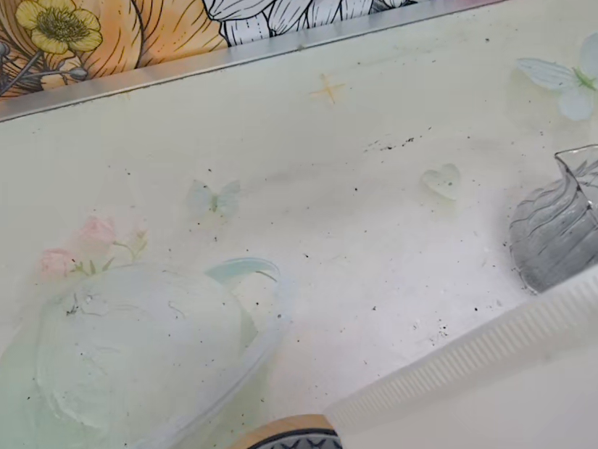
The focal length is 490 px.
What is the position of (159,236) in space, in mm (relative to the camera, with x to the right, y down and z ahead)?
(-110, 10, 403)

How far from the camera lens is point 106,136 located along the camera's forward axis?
44.8 centimetres

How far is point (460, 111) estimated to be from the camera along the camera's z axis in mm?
452

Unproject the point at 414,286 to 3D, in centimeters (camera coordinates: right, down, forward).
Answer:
(9.2, 4.6, 37.7)

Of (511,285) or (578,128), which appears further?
(578,128)

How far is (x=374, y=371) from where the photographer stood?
0.349 metres

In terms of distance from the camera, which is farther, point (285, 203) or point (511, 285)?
point (285, 203)

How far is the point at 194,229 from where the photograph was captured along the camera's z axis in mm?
405

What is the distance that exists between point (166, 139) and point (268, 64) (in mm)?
120

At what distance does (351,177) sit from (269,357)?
15.9cm

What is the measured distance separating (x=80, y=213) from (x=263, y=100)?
0.181 meters

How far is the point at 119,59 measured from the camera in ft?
1.629

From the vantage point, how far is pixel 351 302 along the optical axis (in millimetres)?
373

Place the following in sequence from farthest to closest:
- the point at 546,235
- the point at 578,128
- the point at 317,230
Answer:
the point at 578,128, the point at 317,230, the point at 546,235

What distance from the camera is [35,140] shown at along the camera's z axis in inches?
17.62

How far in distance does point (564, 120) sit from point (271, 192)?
28.2 centimetres

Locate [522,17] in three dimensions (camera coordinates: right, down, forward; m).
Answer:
(0.235, -0.201, 0.505)

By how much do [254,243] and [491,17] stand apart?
13.28 inches

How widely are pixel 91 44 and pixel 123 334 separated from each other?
0.847 feet

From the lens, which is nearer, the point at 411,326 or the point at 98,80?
the point at 411,326

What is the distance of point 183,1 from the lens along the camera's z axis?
46.4cm

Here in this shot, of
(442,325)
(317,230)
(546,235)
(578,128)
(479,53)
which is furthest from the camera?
(479,53)

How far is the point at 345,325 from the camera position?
365 millimetres
